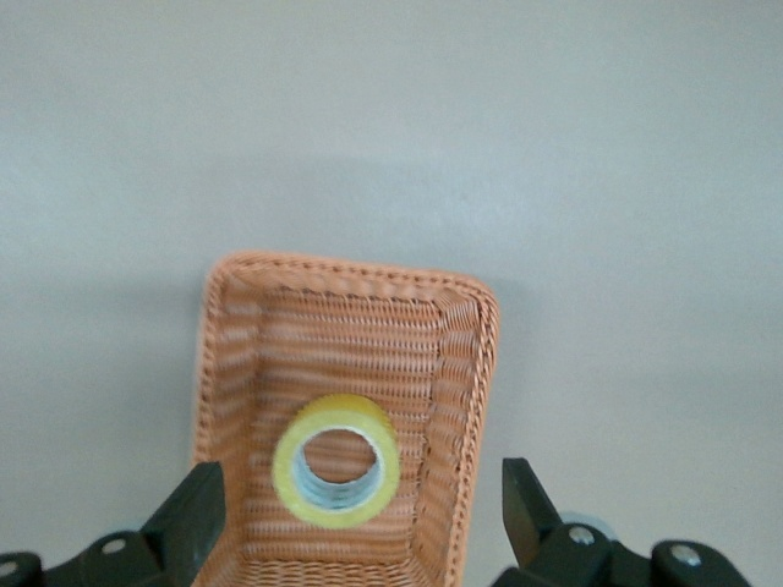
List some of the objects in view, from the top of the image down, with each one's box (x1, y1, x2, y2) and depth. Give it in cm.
brown wicker basket: [193, 252, 498, 587]; 44.3 cm
yellow tape roll: [272, 394, 400, 528]; 42.2 cm

